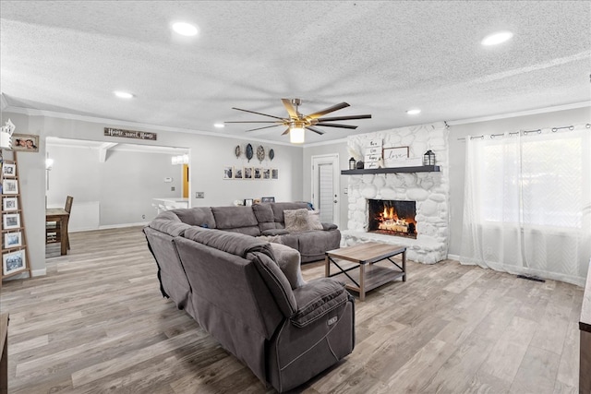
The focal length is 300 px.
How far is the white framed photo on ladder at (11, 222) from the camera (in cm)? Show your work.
Opposite edges: (2, 221), (20, 221)
True span ≈ 24.0 cm
Span in pixels = 20 − 2 = 18 px
Distance from the camera = focal length × true span / span in pixels = 300 × 24.0 / 18 = 400.0 cm
